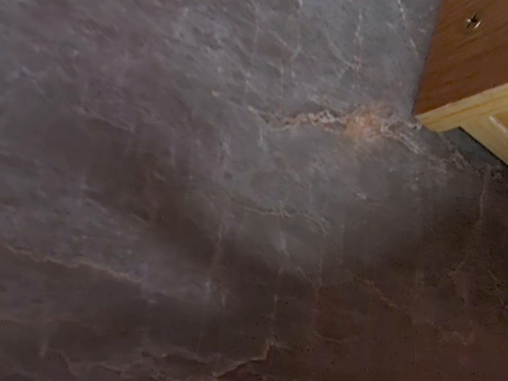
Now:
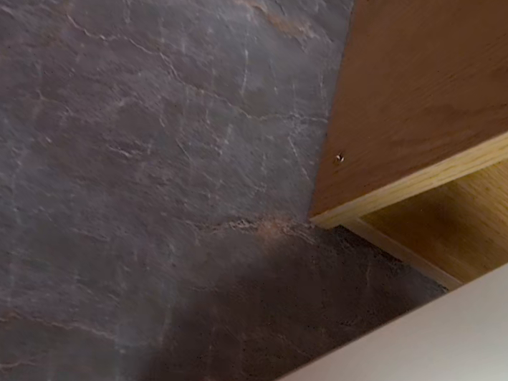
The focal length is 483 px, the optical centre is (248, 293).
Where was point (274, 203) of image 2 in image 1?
[371, 89]
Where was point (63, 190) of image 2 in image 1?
[60, 42]
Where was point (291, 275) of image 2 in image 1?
[386, 196]
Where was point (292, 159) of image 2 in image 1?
[398, 23]
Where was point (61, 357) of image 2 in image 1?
[62, 310]
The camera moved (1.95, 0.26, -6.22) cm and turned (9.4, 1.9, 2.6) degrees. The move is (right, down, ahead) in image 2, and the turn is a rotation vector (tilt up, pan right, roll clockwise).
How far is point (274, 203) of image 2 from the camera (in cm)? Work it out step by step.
Match in image 1: (371, 89)
Lens distortion: small, but non-square pixels can throw off triangulation
Depth ≈ 22.7 cm
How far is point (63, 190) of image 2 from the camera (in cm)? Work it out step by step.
Match in image 1: (60, 42)
Lens distortion: small, but non-square pixels can throw off triangulation
Depth ≈ 17.8 cm
